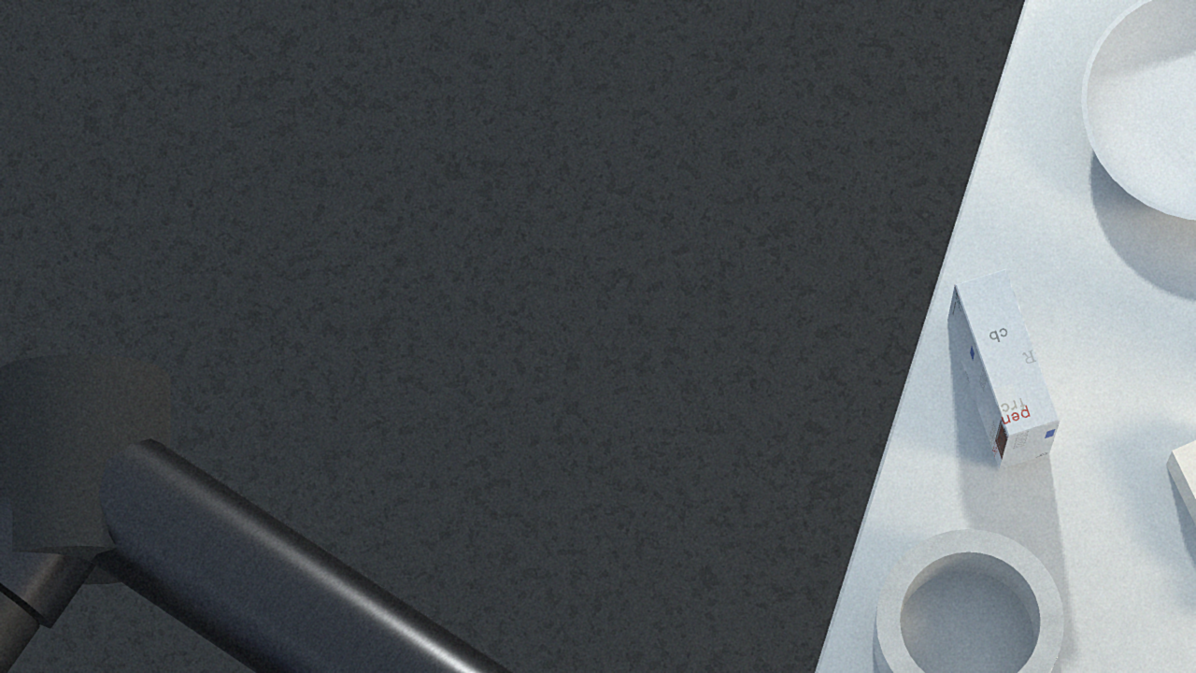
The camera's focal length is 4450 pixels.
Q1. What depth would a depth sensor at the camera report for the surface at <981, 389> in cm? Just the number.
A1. 245

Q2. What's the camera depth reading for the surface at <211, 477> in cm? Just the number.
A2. 212

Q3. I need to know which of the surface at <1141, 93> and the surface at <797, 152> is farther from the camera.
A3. surface at <797, 152>

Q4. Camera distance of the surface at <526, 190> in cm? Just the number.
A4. 352

